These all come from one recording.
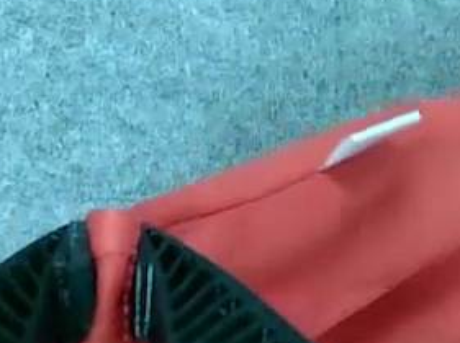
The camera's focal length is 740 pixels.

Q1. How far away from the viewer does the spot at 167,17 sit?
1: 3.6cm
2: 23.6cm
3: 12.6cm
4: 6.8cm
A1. 2

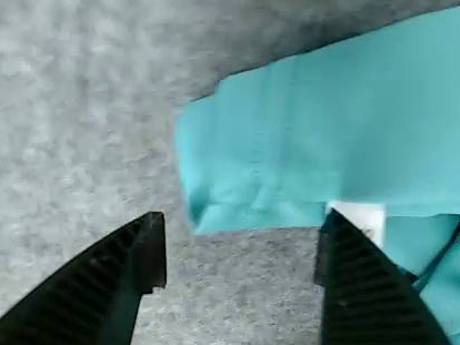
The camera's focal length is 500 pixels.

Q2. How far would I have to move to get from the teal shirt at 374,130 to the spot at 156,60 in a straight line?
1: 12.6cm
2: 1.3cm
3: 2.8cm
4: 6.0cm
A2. 4

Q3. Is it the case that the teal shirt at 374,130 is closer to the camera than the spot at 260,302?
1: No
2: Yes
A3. 2

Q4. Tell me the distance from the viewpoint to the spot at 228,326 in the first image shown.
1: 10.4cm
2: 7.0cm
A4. 1

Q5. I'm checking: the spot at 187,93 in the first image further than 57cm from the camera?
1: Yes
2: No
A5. 2

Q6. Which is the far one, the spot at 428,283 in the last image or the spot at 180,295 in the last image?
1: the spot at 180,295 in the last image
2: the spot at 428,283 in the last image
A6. 1

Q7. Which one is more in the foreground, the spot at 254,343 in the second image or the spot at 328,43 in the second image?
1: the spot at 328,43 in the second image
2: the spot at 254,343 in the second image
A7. 1

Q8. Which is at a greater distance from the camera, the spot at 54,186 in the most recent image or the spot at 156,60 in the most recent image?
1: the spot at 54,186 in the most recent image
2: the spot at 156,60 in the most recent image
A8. 1

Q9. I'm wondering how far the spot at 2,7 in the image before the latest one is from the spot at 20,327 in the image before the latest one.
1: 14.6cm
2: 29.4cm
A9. 1

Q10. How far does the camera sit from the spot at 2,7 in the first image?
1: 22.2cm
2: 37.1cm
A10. 1

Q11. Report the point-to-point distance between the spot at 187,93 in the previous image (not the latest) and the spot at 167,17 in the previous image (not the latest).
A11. 2.6cm

